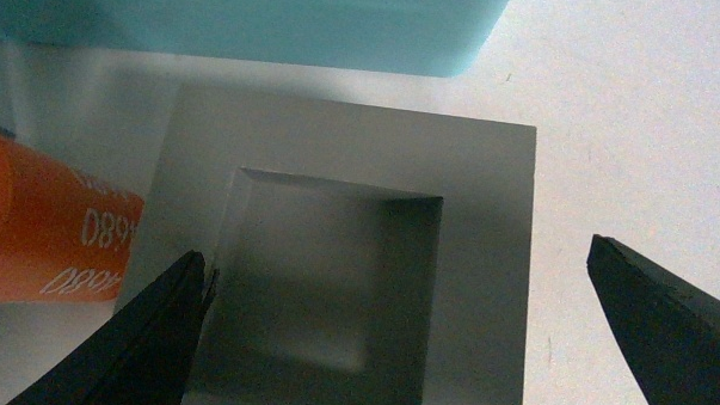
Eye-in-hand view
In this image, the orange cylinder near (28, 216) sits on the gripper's left.
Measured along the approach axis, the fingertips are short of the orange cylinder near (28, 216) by 2 cm.
